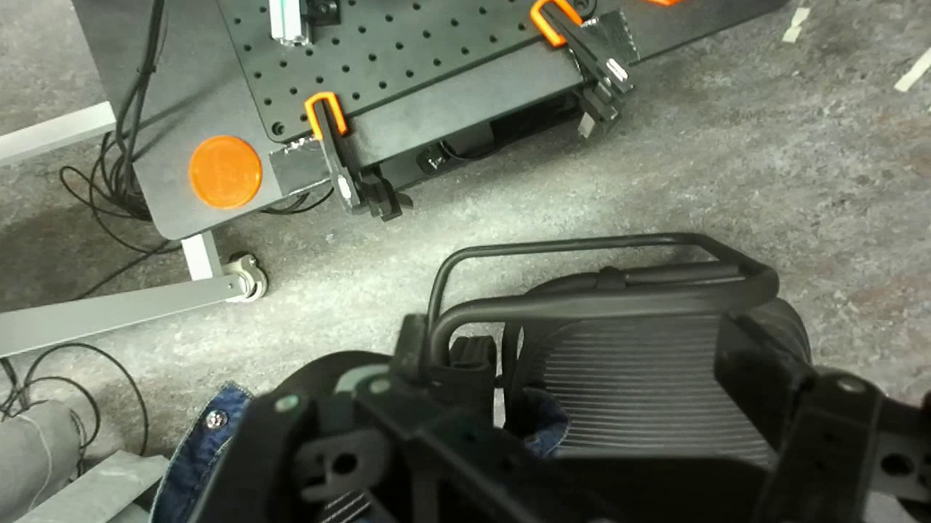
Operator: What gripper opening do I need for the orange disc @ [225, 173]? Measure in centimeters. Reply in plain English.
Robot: The width across the orange disc @ [225, 173] works out to 7.1 cm.
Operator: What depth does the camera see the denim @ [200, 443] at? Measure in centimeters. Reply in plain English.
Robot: The distance from the camera to the denim @ [200, 443] is 50.6 cm.
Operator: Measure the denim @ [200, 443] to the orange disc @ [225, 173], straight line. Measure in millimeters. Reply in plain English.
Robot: The estimated distance from the orange disc @ [225, 173] to the denim @ [200, 443] is 257 mm.
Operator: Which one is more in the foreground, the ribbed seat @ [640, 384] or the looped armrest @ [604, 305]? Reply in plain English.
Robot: Of the ribbed seat @ [640, 384] and the looped armrest @ [604, 305], the camera is closer to the looped armrest.
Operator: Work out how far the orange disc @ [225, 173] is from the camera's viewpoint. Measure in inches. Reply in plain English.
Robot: The z-distance from the camera to the orange disc @ [225, 173] is 19.5 in.
